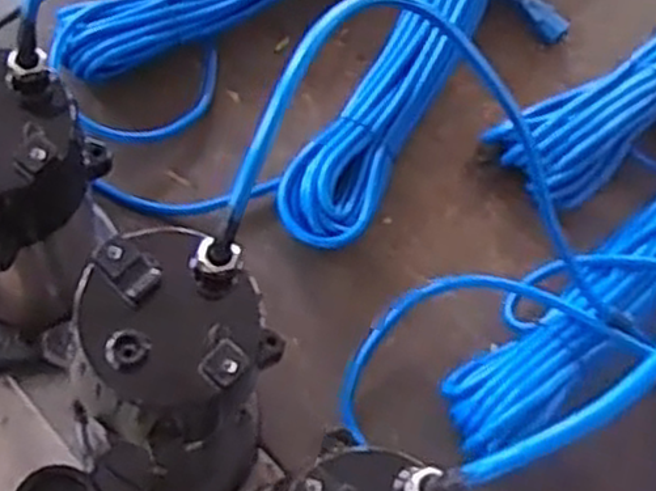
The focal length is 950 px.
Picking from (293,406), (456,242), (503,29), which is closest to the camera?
(293,406)

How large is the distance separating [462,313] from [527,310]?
0.045m

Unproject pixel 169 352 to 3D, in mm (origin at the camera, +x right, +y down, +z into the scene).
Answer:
(-70, 47, 418)

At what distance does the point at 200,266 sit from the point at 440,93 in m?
0.380

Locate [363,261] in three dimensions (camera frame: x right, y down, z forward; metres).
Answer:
(0.025, 0.011, 0.707)

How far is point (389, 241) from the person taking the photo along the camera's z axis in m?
0.715

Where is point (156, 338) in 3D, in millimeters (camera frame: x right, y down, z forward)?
(-76, 41, 422)

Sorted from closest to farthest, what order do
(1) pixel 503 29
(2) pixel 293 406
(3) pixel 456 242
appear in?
(2) pixel 293 406
(3) pixel 456 242
(1) pixel 503 29

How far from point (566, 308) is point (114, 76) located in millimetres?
366

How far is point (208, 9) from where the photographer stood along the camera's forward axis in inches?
28.77

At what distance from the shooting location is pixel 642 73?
0.745m

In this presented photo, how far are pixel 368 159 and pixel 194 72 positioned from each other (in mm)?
160

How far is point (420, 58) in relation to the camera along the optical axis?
0.736 meters

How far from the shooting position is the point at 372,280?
705mm

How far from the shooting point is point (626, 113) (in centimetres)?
72.8

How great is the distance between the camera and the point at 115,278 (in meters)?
0.419

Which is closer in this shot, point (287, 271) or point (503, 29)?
point (287, 271)

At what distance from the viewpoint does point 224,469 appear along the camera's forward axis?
2.014 feet

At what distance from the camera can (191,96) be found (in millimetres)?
739

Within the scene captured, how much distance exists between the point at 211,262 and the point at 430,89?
36.9 centimetres

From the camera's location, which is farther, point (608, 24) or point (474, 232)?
point (608, 24)

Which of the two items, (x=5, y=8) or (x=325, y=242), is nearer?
(x=325, y=242)

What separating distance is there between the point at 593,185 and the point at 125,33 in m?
0.369
